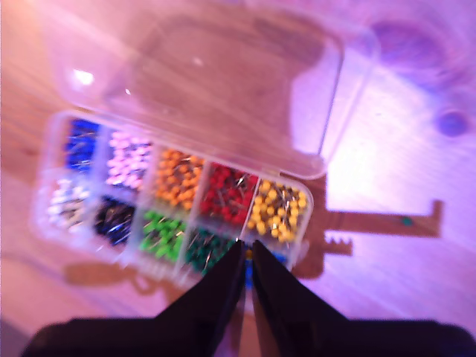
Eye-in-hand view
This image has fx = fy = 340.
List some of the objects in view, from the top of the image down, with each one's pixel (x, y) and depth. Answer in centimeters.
1. clear plastic organizer box: [181, 132], 16.7 cm
2. pink push pin: [140, 151], 16.6 cm
3. pink push pin: [118, 153], 16.5 cm
4. pink push pin: [113, 172], 16.6 cm
5. yellow push pin: [265, 186], 15.8 cm
6. green push pin: [150, 215], 16.6 cm
7. green push pin: [406, 221], 15.9 cm
8. green push pin: [149, 227], 16.7 cm
9. green push pin: [162, 251], 16.9 cm

